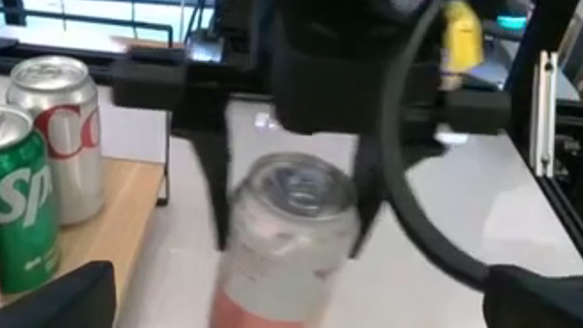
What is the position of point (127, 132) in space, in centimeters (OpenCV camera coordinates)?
(-19.6, -3.7, 67.2)

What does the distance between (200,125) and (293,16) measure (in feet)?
0.217

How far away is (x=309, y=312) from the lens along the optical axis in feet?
0.994

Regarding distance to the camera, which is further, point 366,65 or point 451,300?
point 451,300

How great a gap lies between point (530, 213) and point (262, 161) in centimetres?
44.1

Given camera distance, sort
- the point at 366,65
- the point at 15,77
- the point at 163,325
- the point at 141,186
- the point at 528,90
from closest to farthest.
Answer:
the point at 366,65 → the point at 15,77 → the point at 163,325 → the point at 141,186 → the point at 528,90

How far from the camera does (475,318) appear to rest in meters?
0.499

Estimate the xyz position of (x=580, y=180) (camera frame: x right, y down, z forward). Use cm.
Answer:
(40.1, 2.5, 85.1)

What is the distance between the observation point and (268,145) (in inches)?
27.12

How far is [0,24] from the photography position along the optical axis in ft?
8.292

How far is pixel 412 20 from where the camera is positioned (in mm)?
213

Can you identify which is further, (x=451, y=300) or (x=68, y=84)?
(x=451, y=300)

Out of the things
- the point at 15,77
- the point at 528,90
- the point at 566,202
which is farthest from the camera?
the point at 528,90

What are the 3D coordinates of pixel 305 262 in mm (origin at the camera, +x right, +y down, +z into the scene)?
(6, 47, 275)

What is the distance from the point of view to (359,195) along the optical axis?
29.5cm

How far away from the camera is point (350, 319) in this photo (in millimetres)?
475

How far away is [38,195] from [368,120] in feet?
0.755

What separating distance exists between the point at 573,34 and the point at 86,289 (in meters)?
1.510

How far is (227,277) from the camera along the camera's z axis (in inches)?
11.77

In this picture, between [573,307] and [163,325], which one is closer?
[573,307]

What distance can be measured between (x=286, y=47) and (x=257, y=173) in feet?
0.304

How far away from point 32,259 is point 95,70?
473 millimetres

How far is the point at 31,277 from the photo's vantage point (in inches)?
14.72
